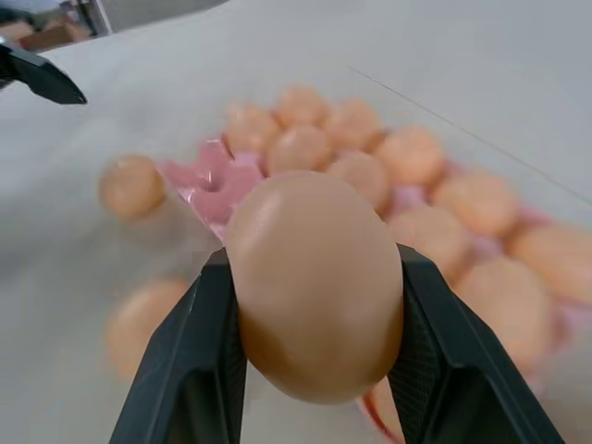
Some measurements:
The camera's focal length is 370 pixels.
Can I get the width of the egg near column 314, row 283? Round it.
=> A grasp on the egg near column 314, row 283 requires a jaw opening of about 3 centimeters.
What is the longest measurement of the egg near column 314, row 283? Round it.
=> A ruler laid along the egg near column 314, row 283 would read about 5 centimeters.
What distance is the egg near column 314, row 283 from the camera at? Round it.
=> The camera's distance to the egg near column 314, row 283 comes out to 7 centimeters.
